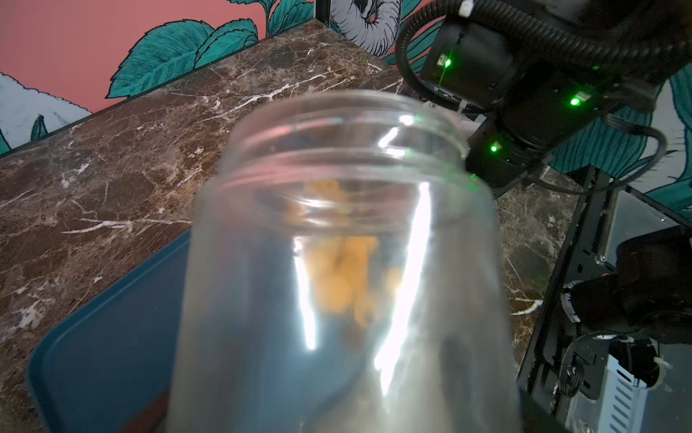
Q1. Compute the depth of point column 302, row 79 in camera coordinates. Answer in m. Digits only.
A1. 0.518

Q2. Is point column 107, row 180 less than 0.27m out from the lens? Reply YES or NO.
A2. NO

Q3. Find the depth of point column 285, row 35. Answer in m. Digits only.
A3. 0.592

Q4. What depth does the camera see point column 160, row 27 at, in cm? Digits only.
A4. 44.4

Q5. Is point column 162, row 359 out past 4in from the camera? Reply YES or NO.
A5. YES

